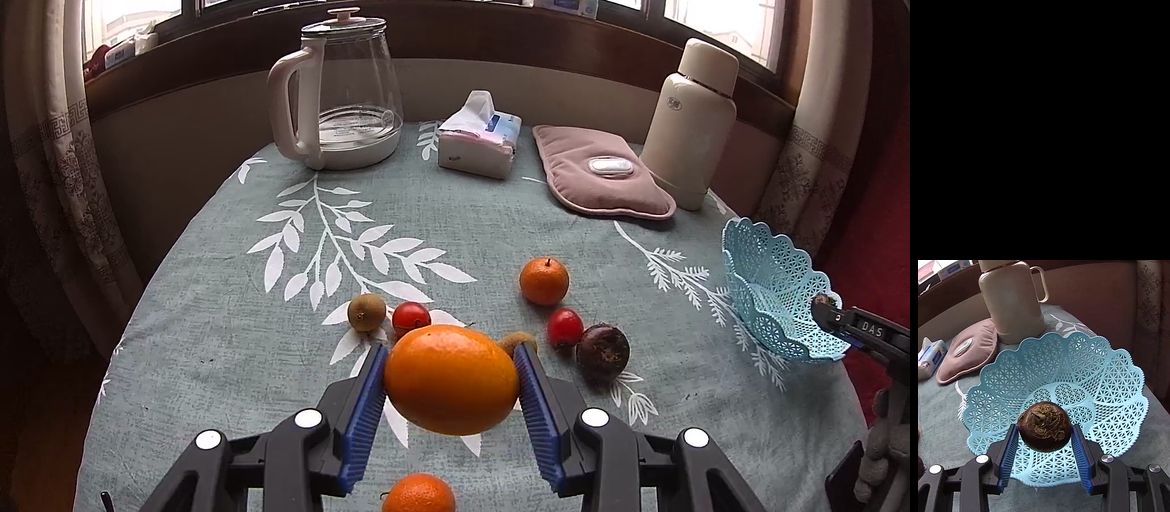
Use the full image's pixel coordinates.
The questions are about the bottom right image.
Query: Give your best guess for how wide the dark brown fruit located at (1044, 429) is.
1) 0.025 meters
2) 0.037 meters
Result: 2
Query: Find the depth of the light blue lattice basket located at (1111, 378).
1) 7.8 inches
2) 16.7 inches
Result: 1
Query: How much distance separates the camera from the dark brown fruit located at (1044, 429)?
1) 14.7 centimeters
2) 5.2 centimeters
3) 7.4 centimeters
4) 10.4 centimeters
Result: 4
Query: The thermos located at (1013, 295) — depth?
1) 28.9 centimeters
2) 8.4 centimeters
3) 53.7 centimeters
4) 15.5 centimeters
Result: 1
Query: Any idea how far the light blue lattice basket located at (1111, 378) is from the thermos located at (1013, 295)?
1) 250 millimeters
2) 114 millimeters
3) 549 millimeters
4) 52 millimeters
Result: 1
